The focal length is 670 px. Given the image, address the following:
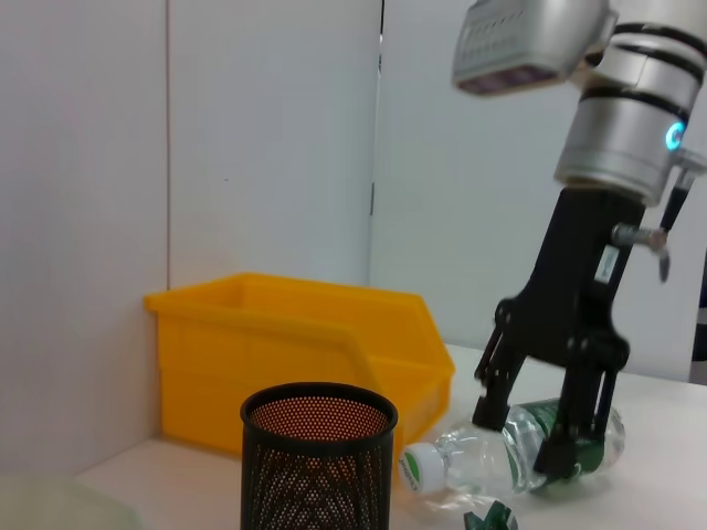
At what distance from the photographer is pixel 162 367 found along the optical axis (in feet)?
1.749

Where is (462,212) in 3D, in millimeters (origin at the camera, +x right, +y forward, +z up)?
(145, 839, 70)

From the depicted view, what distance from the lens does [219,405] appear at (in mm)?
512

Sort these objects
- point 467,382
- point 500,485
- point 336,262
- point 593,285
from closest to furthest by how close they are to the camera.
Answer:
point 593,285 → point 500,485 → point 467,382 → point 336,262

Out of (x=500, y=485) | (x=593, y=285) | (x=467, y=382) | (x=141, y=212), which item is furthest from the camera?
(x=467, y=382)

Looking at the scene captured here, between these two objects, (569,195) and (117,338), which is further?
(117,338)

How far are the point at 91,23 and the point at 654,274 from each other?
2.044ft

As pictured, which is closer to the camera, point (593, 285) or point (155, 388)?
point (593, 285)

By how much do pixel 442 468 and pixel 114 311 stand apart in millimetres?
259

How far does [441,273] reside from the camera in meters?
0.863

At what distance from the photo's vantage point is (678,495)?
0.488 meters

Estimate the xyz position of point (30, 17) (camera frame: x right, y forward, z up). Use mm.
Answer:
(-190, 409, 152)

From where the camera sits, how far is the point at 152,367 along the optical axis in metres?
0.541

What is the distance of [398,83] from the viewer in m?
0.849

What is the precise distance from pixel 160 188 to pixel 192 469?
21.5 centimetres

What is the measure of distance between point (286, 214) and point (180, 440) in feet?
0.854

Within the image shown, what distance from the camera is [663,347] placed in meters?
0.769

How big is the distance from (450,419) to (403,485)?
0.141 meters

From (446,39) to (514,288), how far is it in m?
0.313

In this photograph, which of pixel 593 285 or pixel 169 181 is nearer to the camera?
pixel 593 285

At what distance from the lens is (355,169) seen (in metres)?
0.836

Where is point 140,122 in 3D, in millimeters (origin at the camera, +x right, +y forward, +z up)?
(-151, 501, 108)

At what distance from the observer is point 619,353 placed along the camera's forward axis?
355 millimetres
